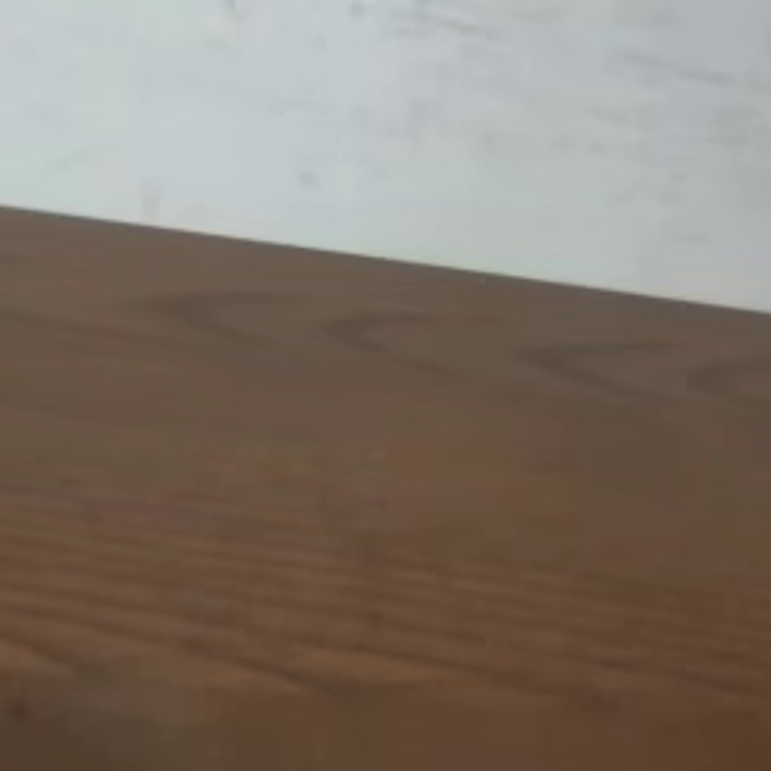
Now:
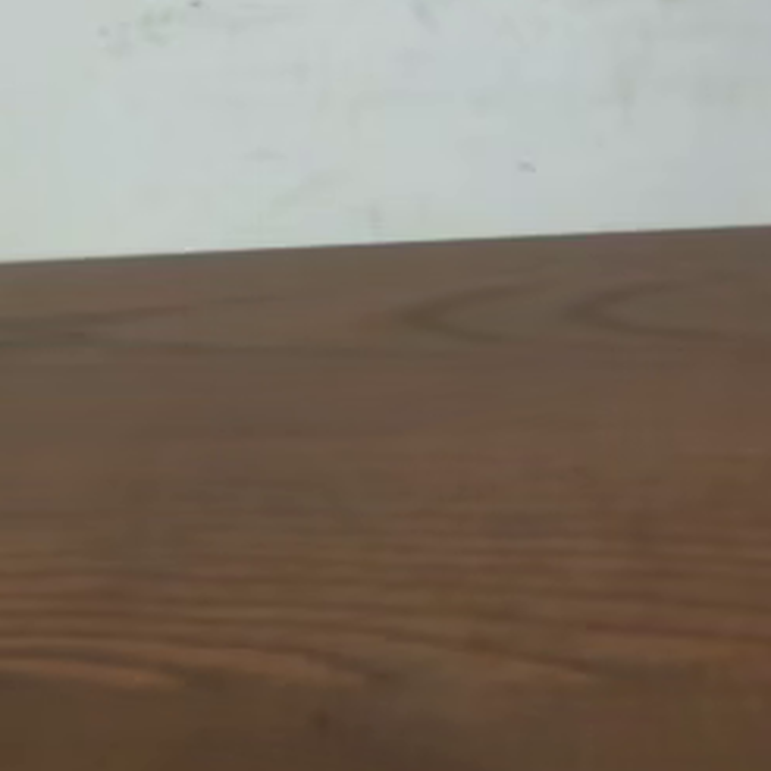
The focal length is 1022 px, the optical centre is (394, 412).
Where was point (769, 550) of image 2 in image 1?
[485, 583]
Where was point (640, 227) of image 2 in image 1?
[410, 259]
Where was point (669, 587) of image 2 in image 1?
[389, 609]
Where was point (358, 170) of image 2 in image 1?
[141, 149]
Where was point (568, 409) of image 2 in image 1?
[317, 423]
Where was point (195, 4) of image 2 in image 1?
out of view
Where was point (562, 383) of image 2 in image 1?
[314, 398]
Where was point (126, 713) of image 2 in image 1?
out of view
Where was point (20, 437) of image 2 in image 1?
out of view
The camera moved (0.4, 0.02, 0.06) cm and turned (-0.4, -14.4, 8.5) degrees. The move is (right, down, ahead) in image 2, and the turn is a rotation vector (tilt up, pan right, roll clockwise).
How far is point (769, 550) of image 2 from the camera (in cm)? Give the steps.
Same point in image 1: (485, 583)
Lens distortion: small
Without the rotation = (485, 583) rotated by (0.4, 14.4, -8.5) degrees = (780, 550)
Disparity in x = 780 - 769 = 11 px
Pixels from centre = 780 - 394 = 386 px
Depth = (focal length · move right - pixels from centre · move ahead) / disparity = (1022 · 0.4 - 386 · 0.06) / 11 = (408.8 - 23.16) / 11 = 385.64 / 11 = 35.1 cm
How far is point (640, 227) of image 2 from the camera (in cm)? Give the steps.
Same point in image 1: (410, 259)
Lens distortion: small
Without the rotation = (410, 259) rotated by (0.4, 14.4, -8.5) degrees = (648, 226)
Disparity in x = 648 - 640 = 8 px, too small to triangulate
Estimated depth ≈ 59.8 cm
